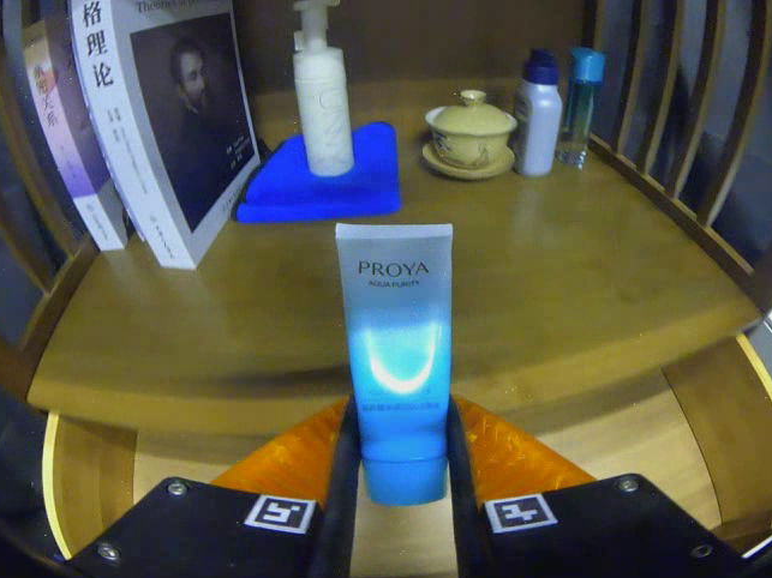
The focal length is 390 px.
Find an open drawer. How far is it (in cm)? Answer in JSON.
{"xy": [665, 437], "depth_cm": 23.9}
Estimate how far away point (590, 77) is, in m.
0.32
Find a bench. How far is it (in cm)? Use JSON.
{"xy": [582, 293], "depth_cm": 24.2}
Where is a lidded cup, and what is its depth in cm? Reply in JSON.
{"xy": [470, 131], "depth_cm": 31.9}
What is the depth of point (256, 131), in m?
0.40
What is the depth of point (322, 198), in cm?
31.3
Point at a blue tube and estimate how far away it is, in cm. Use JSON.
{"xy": [396, 353], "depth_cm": 11.7}
